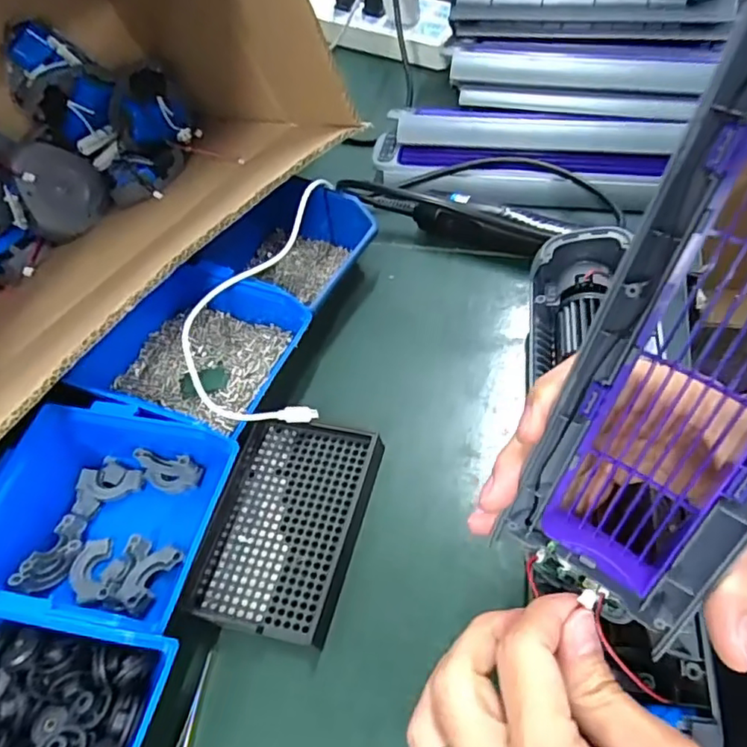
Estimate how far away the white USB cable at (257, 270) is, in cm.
40.1
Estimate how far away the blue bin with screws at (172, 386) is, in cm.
40.6
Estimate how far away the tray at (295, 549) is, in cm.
36.3
